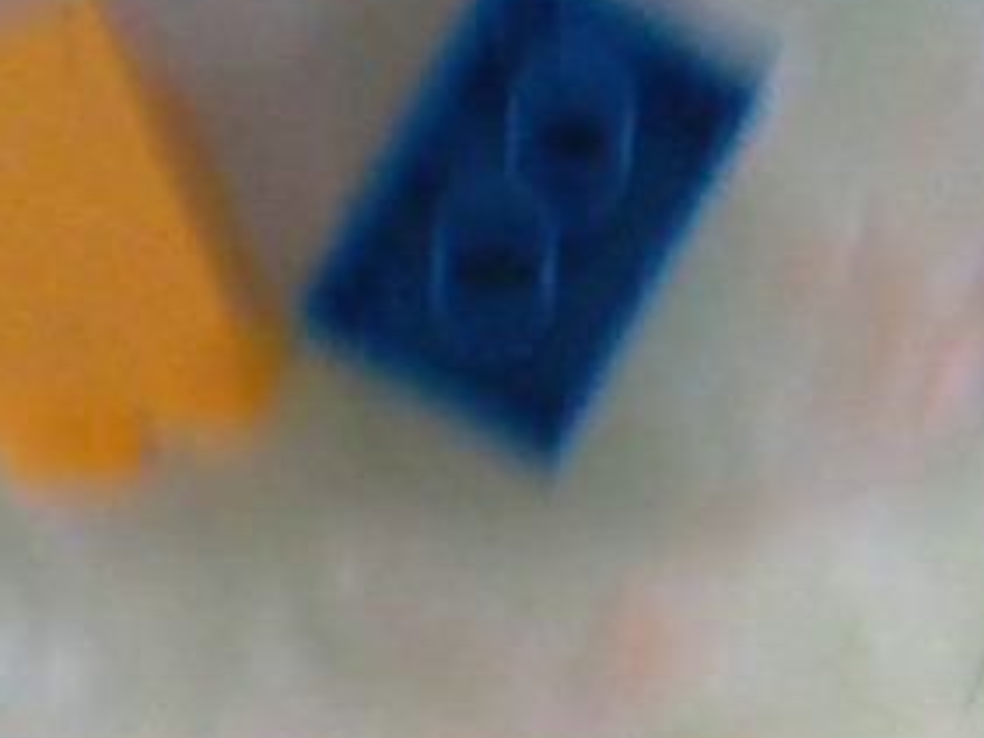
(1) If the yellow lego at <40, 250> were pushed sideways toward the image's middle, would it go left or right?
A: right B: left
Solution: A
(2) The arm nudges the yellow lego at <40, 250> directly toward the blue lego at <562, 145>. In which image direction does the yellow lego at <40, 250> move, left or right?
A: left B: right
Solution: B
